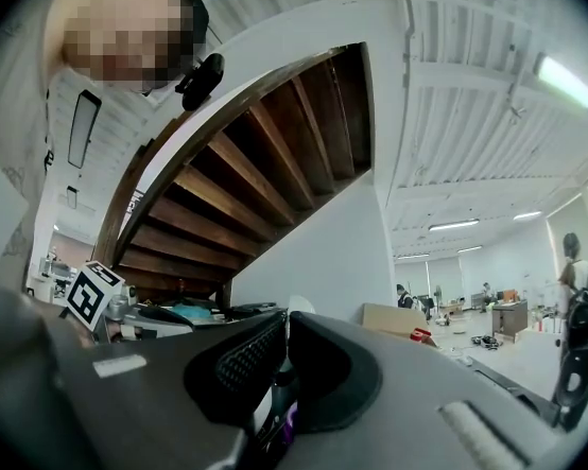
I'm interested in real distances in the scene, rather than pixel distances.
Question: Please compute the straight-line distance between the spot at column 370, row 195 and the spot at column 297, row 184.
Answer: ~0.865 m

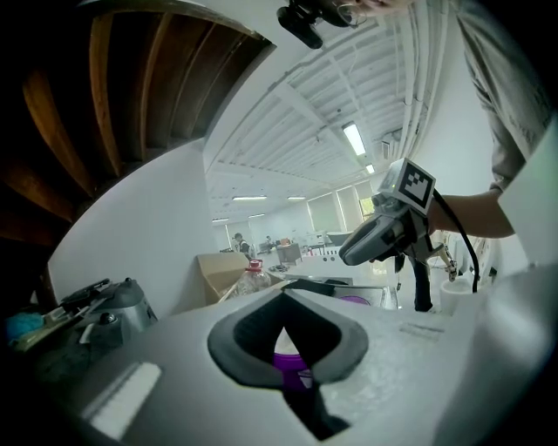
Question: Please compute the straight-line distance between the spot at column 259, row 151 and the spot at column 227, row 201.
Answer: ~2.276 m

